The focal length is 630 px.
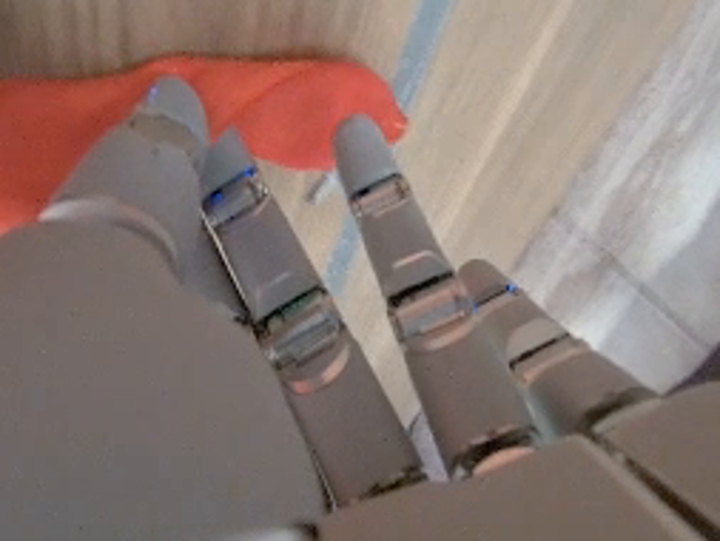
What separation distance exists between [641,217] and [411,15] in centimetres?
33.1

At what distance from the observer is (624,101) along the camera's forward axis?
1.487 ft

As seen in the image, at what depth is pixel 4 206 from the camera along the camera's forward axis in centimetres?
11.6

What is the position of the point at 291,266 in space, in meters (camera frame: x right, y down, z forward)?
(-0.014, -0.001, 0.123)

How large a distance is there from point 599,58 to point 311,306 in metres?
0.301

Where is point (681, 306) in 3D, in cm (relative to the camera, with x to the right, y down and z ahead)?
(22.4, 2.5, 48.3)

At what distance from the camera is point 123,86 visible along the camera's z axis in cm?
13.4

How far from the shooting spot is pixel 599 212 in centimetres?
50.6

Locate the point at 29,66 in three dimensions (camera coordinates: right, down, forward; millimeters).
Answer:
(-67, -38, 124)

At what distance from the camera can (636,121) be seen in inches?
18.32

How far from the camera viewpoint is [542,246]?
55.4 cm

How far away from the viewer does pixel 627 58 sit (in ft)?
1.307

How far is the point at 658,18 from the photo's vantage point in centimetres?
38.8

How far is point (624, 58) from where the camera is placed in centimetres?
39.5
